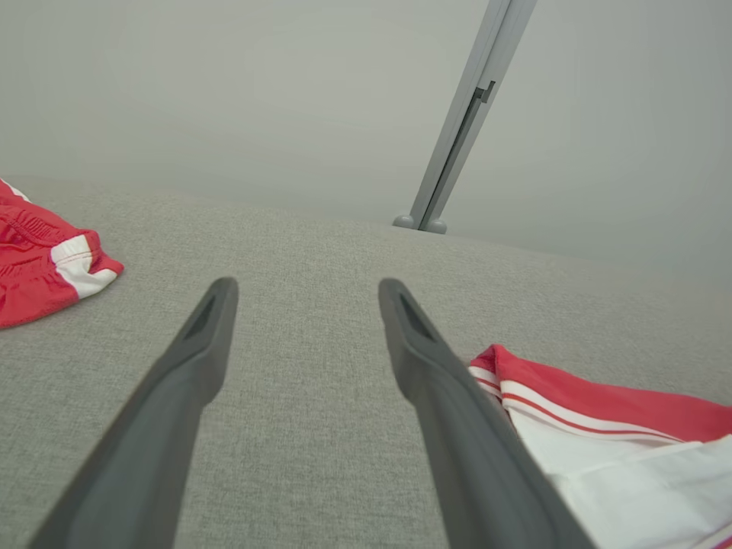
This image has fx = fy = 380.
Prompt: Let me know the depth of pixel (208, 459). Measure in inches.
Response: 7.2 inches

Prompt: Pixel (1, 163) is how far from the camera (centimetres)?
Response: 60.8 centimetres

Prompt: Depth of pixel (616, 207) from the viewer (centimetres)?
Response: 77.5 centimetres

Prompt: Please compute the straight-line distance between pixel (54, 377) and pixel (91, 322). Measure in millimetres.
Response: 43 millimetres

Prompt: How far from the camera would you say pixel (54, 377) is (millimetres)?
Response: 190 millimetres

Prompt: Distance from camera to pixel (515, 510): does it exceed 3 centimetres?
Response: yes

